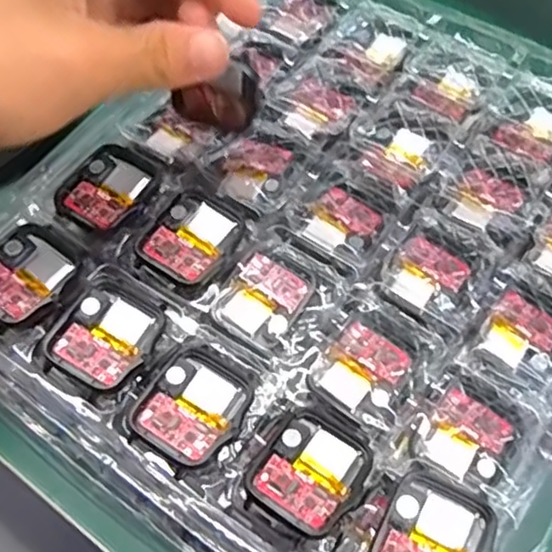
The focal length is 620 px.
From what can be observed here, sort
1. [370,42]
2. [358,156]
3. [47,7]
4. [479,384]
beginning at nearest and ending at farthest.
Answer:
[47,7] < [479,384] < [358,156] < [370,42]

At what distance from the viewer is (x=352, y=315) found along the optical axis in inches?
10.54

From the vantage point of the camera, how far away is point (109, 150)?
0.989 ft

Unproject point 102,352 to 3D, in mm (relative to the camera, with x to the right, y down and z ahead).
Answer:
(-70, 31, 248)

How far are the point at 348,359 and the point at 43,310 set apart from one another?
0.131m

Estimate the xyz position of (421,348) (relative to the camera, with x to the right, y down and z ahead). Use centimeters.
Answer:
(6.2, 3.1, 26.3)

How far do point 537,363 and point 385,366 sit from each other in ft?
0.221

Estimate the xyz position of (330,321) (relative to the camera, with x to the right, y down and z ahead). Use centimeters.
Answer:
(2.4, 2.0, 26.6)

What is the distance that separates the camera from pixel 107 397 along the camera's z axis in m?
0.242

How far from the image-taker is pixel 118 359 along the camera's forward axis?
0.810 feet

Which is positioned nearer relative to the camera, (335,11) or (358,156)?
(358,156)

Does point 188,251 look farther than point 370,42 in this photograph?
No

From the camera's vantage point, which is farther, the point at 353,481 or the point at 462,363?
the point at 462,363

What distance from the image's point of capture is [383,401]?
0.253 m

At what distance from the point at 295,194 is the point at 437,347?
9.6cm

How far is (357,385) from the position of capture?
10.19 inches

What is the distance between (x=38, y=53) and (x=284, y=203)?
0.402ft

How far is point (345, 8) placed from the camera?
0.363 m

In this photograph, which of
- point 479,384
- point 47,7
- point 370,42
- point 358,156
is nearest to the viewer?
point 47,7

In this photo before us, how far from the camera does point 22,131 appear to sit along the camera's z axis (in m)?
0.229

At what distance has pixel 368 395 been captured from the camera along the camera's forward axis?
0.257 metres

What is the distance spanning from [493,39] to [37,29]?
246 millimetres

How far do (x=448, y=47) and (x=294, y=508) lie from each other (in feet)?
0.865
